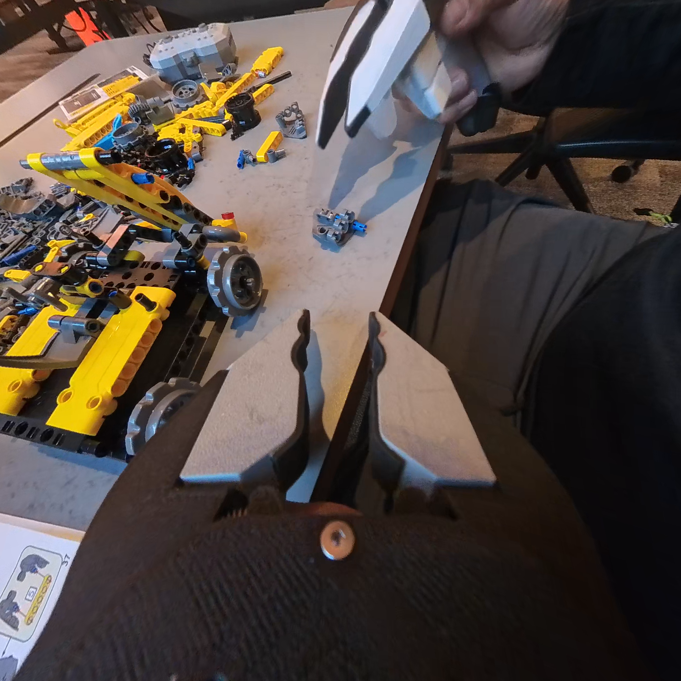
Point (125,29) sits 169.1 cm from the camera.
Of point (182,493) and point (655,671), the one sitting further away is point (655,671).
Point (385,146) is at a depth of 23.7 cm.
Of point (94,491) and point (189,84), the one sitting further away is point (189,84).
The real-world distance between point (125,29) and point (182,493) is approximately 277.4 cm.
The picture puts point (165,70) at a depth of 36.6 cm.
